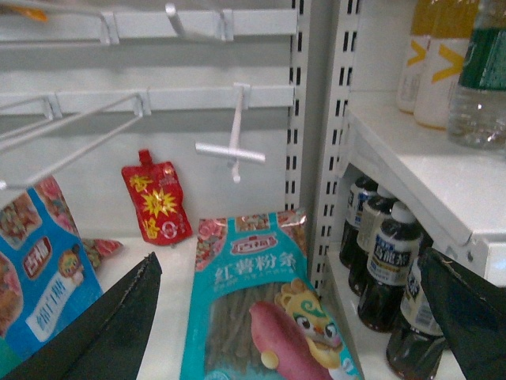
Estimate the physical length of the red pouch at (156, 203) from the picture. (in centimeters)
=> 17.4 cm
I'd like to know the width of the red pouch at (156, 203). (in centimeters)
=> 8.8 cm
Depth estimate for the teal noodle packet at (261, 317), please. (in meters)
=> 0.385 m
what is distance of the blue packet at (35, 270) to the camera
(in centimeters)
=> 30.2 cm
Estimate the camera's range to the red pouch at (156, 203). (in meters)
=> 0.555 m
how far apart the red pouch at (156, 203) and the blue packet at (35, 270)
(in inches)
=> 10.3 in
